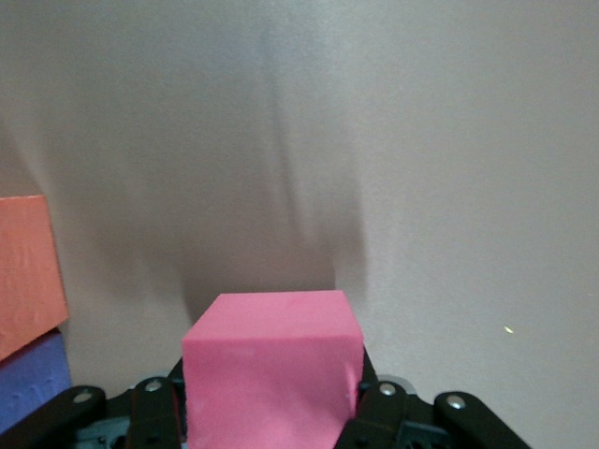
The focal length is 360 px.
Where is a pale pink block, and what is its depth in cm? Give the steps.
Position in the image: (273, 360)
Opposite edges: (183, 369), (361, 369)
Size in the image = 361 − 183 = 178 px
True size ≈ 5.7 cm
Depth = focal length × true size ÷ size in the image = 360 × 5.7 ÷ 178 = 11.5 cm
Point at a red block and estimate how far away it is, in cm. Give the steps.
Position in the image: (32, 295)
Opposite edges: (34, 196), (34, 339)
Size in the image = 339 − 196 = 143 px
True size ≈ 6.4 cm
Depth = focal length × true size ÷ size in the image = 360 × 6.4 ÷ 143 = 16.1 cm
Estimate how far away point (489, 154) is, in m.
0.18
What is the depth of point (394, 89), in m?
0.17
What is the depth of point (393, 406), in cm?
10.6
